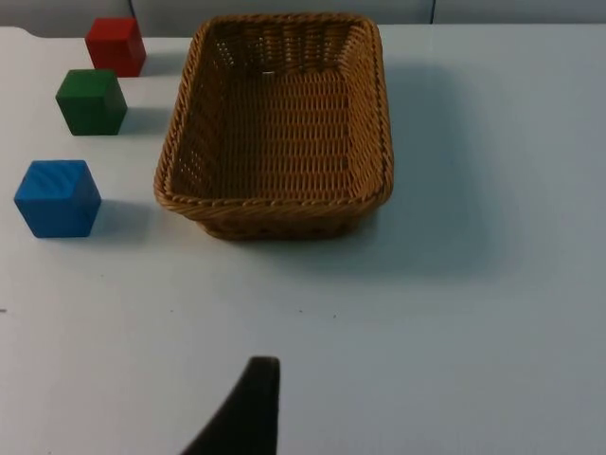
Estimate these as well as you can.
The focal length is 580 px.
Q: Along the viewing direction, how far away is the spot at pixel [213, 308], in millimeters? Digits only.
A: 473
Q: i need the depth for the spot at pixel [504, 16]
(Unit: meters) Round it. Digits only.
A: 0.78
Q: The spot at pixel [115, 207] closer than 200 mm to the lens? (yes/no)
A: no
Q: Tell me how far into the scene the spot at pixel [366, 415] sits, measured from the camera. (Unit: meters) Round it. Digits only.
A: 0.41
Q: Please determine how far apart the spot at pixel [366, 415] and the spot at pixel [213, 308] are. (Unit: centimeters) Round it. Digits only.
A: 15
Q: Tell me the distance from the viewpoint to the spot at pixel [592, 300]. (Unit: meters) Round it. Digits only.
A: 0.47
